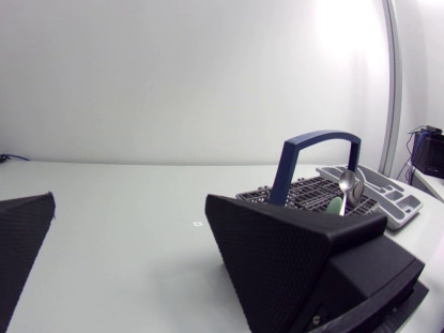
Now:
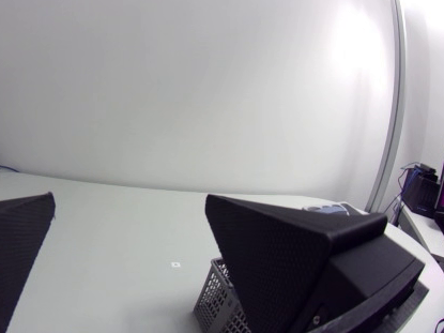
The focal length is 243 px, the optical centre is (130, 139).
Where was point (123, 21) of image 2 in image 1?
[121, 6]
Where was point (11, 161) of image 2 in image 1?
[21, 150]
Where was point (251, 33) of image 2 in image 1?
[243, 8]
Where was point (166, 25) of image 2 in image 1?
[161, 6]
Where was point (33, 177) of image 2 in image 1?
[43, 163]
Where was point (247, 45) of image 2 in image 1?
[240, 19]
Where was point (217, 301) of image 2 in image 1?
hidden
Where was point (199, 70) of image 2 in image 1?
[197, 45]
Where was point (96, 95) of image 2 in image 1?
[101, 77]
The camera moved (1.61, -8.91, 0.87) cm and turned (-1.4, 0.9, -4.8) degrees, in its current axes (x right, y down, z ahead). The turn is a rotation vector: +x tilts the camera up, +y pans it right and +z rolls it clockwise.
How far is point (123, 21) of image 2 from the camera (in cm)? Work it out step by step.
Match in image 1: (121, 6)
Lens distortion: too large to triangulate
Estimated depth ≈ 67.9 cm
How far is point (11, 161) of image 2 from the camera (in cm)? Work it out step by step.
Match in image 1: (21, 150)
Lens distortion: too large to triangulate
Estimated depth ≈ 78.4 cm
